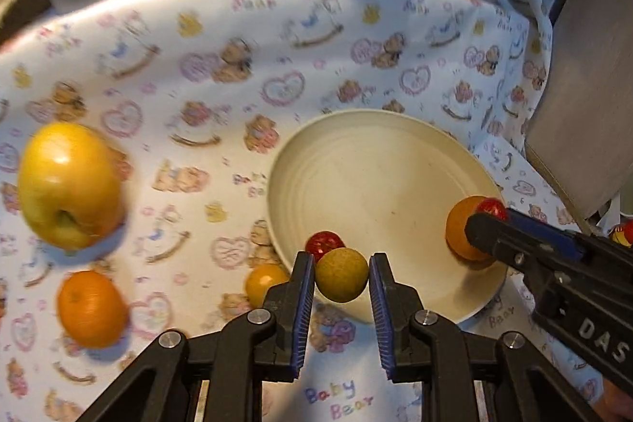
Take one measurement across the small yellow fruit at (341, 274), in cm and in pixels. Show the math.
Real size: about 2.3 cm
Edge pixels: (341, 247), (341, 302)
Size in the image = 302 - 247 = 55 px
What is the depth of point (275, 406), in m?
0.134
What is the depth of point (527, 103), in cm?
32.5
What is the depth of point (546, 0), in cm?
25.3
